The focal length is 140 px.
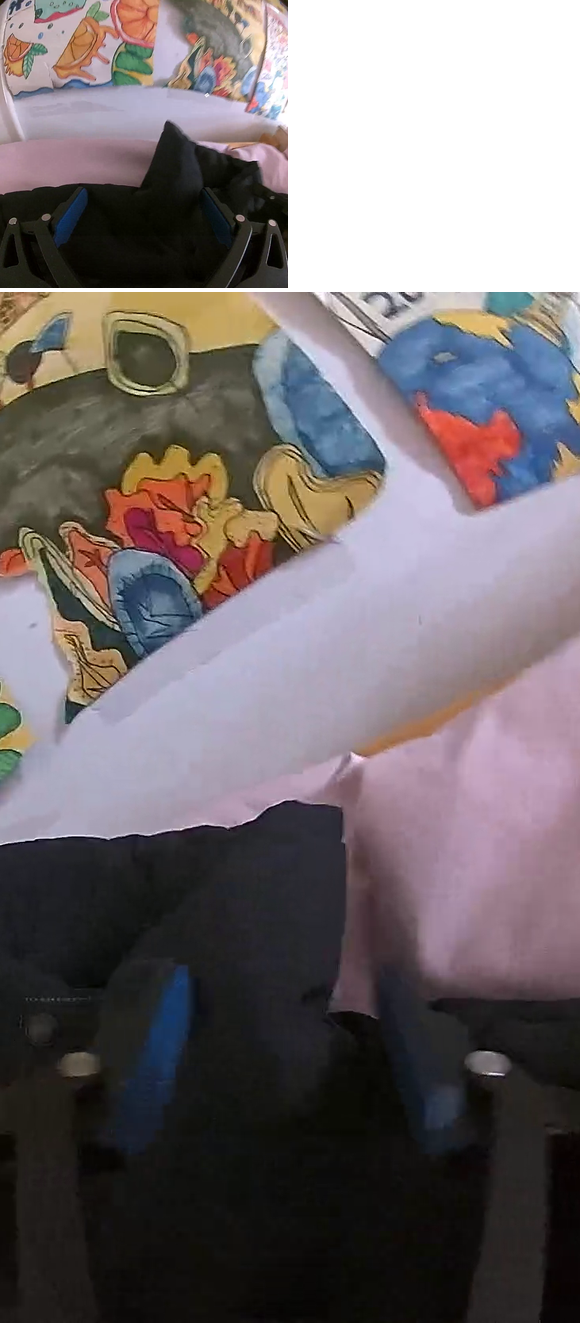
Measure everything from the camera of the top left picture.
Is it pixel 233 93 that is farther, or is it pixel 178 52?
pixel 233 93

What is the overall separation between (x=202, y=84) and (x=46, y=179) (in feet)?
0.954

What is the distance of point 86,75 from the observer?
16.9 centimetres

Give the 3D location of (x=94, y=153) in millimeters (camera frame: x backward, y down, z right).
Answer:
(-175, 12, -67)

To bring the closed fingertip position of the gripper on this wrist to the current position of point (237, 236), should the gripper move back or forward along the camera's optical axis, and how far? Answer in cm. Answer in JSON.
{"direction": "back", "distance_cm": 8.3}

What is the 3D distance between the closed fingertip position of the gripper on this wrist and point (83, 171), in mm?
73

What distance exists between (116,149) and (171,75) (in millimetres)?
152

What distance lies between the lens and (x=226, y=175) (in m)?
0.158

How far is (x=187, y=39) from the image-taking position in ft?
0.540

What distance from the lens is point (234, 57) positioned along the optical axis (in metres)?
0.188

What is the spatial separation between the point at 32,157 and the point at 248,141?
568 millimetres

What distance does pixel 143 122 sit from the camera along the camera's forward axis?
0.830ft

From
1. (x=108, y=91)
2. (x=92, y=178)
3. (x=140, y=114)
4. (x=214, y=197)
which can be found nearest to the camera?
(x=214, y=197)

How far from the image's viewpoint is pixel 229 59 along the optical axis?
0.630 feet

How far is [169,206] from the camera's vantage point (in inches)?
3.82

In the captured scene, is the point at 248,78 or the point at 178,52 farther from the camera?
the point at 248,78

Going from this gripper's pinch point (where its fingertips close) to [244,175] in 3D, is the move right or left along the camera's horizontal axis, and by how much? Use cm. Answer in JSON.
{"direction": "right", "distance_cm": 14.4}

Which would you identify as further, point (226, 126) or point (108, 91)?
point (226, 126)

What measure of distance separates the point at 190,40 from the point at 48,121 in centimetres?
28.4

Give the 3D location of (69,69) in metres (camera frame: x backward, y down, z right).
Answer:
(-0.153, -0.109, -0.108)

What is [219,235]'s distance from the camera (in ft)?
0.203

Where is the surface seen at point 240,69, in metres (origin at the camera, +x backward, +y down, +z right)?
(-0.207, -0.164, 0.208)

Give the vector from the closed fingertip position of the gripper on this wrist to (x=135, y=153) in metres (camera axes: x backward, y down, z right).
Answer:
(-0.056, -0.027, -0.010)

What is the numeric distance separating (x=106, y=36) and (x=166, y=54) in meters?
0.097

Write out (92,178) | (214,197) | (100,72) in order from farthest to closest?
(100,72) > (92,178) > (214,197)

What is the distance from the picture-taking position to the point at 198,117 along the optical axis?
0.273 m

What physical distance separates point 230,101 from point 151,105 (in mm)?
193
